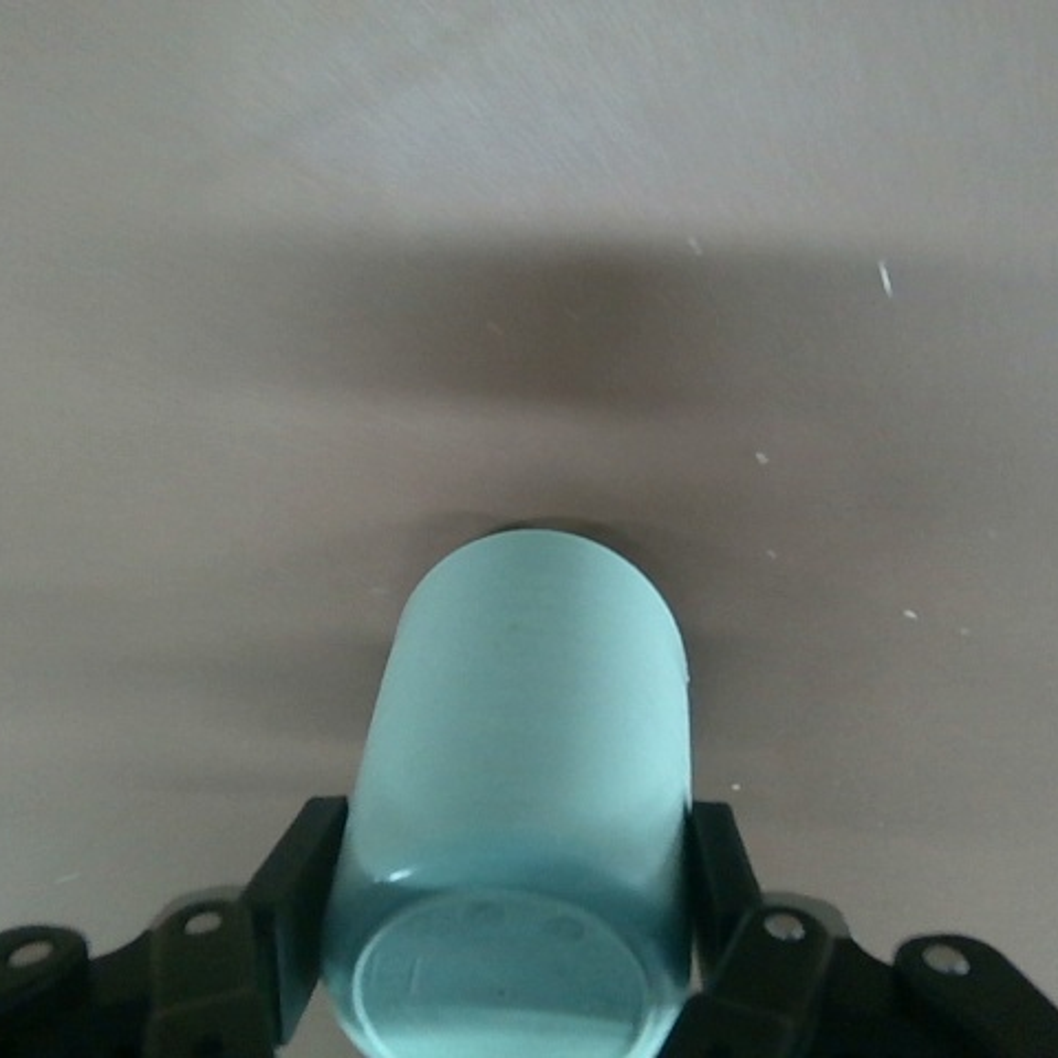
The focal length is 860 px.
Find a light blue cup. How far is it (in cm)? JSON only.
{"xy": [510, 915], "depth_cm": 11.7}
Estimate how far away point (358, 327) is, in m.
0.180
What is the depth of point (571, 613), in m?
0.165
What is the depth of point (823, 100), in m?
0.163
